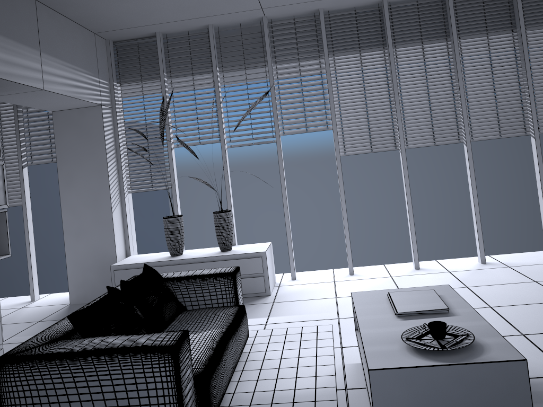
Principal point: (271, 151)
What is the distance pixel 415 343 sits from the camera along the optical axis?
2.17 meters

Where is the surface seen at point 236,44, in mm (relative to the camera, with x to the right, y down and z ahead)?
(-415, -1277, 5587)

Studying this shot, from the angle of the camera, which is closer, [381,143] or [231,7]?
[231,7]

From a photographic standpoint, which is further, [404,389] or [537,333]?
[537,333]

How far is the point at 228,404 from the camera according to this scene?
2618 millimetres

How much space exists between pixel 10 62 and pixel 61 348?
2576mm

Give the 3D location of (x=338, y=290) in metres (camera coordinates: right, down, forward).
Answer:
(0.67, 1.39, 4.67)

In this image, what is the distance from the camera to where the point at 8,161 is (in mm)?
5903

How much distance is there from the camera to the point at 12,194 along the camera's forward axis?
5873 millimetres

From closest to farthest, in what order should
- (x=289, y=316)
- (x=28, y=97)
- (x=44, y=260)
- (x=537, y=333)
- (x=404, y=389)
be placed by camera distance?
(x=404, y=389)
(x=537, y=333)
(x=289, y=316)
(x=28, y=97)
(x=44, y=260)

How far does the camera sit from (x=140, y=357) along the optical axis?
210cm

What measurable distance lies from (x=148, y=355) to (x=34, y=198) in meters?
11.0

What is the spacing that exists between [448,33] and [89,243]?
473 cm

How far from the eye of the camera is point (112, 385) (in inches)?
83.1

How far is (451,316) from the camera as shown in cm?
252

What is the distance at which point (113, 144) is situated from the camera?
5.52 m

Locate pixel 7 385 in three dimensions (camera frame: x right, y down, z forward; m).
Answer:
(-1.22, 1.08, 2.16)

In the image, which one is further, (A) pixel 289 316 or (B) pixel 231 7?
(B) pixel 231 7

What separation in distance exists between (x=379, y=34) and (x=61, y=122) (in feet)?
12.5

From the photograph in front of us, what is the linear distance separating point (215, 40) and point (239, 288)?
131 inches

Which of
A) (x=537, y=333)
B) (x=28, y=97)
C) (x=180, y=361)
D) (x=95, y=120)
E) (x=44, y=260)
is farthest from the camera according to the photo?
(x=44, y=260)

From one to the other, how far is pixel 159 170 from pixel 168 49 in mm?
1474

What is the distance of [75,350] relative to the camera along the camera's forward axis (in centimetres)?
217
